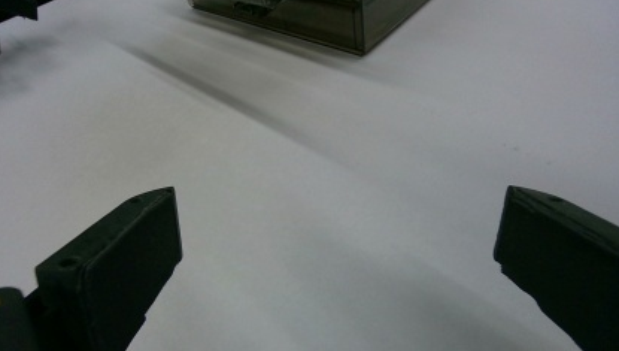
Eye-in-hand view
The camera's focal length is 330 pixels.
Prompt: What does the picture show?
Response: A robot gripper's two dark jaws are open over a mostly bare white surface, with part of a dark box-like object at the top.

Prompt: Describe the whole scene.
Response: Two dark gripper jaws reach in from the lower left and lower right over a pale surface with soft shadows. At the top edge is part of a dark, brownish box-like object with a glossy look. A small piece of something dark shows in the top left corner.

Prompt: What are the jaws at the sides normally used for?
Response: They are used for gripping and holding objects.

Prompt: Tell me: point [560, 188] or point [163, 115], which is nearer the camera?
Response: That's point [560, 188].

